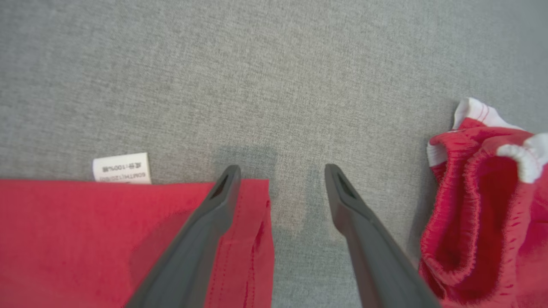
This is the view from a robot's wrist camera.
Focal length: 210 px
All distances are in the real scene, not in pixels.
the spot at pixel 229,287–the spot at pixel 81,188 distance ... 8.9 cm.
dist the spot at pixel 60,237 to the spot at pixel 275,112 ... 12.3 cm.
closest between the spot at pixel 407,82 and the spot at pixel 82,41 ... The spot at pixel 82,41.
est. distance the spot at pixel 488,248 to the spot at pixel 407,82 ... 11.5 cm.
